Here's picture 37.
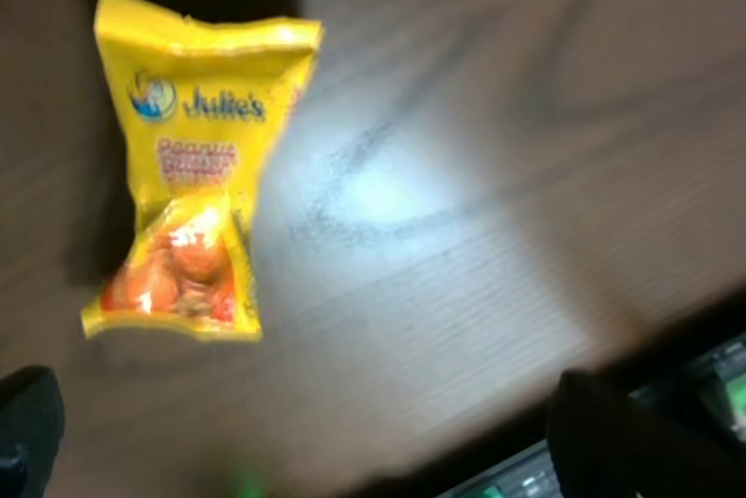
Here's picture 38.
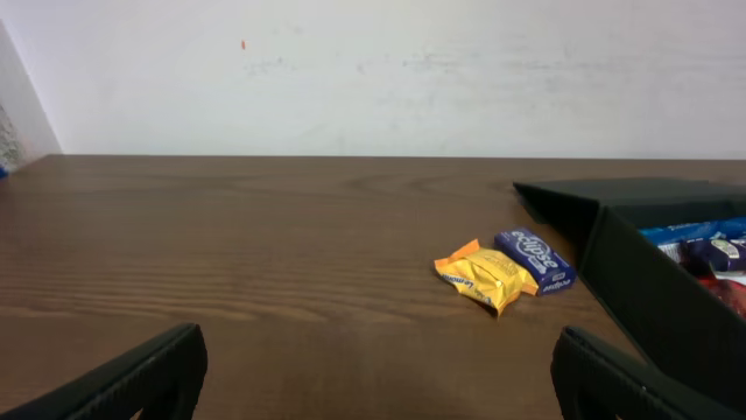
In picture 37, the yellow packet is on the left.
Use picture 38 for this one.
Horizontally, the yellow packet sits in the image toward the right.
